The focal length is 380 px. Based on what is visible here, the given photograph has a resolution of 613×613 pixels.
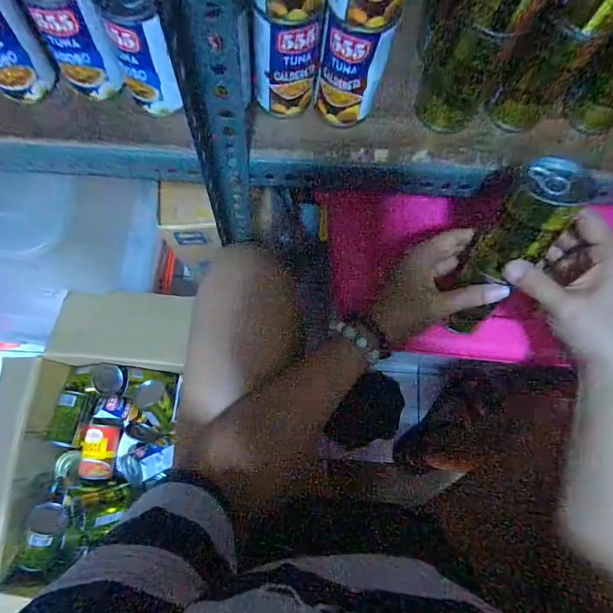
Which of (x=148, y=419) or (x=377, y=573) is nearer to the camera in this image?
(x=377, y=573)

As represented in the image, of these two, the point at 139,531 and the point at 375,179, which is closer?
the point at 139,531

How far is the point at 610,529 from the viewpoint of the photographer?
297 mm

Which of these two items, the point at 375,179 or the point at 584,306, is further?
the point at 375,179

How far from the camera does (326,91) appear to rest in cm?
35.1

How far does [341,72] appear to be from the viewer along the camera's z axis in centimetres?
32.8

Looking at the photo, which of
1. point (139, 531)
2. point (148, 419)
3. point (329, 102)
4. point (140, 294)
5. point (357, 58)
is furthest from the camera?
point (140, 294)

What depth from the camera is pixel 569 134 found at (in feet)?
1.320

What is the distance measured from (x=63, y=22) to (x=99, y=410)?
1.655ft

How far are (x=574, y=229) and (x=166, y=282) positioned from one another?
2.102ft

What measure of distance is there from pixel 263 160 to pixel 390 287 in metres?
0.170

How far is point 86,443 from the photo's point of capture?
1.784 ft

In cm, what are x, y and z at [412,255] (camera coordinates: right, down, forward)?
(9.9, -4.5, 39.4)

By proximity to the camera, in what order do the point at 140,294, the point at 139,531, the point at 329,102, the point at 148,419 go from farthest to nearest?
the point at 140,294, the point at 148,419, the point at 329,102, the point at 139,531

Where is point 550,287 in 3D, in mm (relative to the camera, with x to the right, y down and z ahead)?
(191, -10, 332)

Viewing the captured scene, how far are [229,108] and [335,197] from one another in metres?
0.121

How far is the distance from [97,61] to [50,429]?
515mm

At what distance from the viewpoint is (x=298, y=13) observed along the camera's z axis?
0.288 meters

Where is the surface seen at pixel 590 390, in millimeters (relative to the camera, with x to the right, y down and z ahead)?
(227, 73, 328)

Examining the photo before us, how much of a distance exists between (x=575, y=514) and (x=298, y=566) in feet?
0.766

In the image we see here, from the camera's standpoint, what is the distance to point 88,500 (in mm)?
528

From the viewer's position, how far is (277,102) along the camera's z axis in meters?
0.352

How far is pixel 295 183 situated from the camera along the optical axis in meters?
0.379
